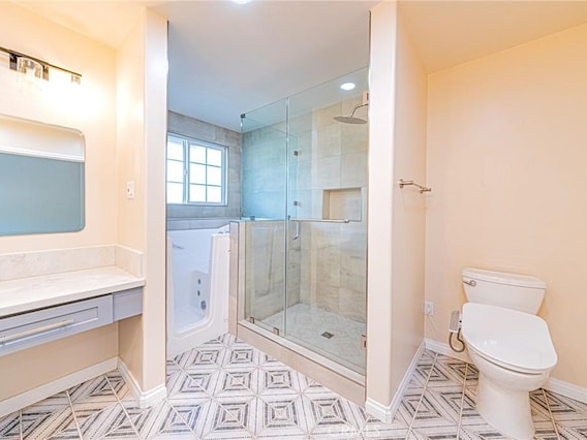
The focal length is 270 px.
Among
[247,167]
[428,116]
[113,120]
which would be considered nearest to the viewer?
[113,120]

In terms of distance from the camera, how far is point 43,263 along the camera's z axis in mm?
1578

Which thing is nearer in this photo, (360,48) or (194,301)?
(360,48)

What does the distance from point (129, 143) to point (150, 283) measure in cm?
90

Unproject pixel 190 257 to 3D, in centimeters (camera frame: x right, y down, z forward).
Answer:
(-104, 38, 267)

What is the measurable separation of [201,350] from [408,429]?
1550 mm

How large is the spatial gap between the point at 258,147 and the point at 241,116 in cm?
42

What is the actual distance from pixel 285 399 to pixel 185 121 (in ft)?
9.91

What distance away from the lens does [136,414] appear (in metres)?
1.49

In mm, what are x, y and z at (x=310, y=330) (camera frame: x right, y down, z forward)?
(143, 978, 2425)

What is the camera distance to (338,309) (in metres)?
2.78

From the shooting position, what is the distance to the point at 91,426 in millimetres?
1400

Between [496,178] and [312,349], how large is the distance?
5.93 feet

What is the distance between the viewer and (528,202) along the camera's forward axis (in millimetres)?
1902

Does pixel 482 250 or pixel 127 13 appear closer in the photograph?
pixel 127 13

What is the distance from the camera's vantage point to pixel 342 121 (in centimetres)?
265

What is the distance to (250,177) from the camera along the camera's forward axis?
326cm

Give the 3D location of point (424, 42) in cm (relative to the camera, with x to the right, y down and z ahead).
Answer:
(86, -118, 185)

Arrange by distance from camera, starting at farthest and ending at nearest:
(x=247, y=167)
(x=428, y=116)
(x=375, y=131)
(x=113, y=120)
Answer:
(x=247, y=167) → (x=428, y=116) → (x=113, y=120) → (x=375, y=131)

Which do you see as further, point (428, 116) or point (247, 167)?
point (247, 167)

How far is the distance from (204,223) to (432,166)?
98.9 inches

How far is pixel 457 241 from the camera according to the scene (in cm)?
219

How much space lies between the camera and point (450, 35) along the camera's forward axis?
1791mm
